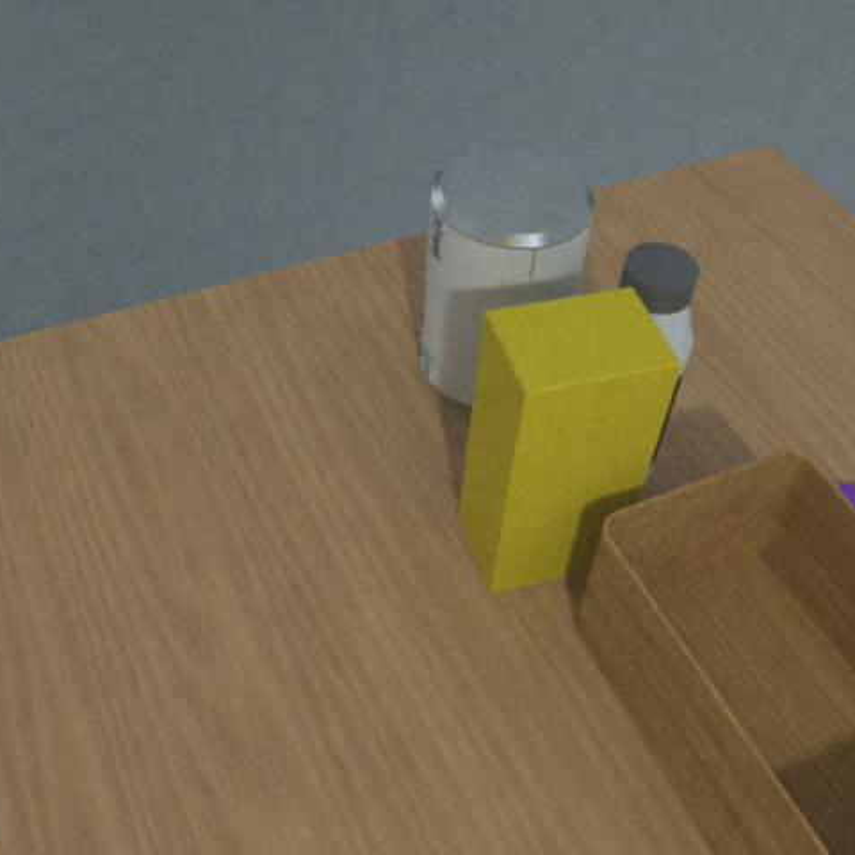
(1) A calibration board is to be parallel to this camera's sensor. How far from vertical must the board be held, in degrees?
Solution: About 48°.
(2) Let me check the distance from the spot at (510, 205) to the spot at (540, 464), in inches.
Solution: About 5.1 inches.
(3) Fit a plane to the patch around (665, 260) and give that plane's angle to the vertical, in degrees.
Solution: About 90°.
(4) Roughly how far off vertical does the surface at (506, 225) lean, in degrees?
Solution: About 88°.
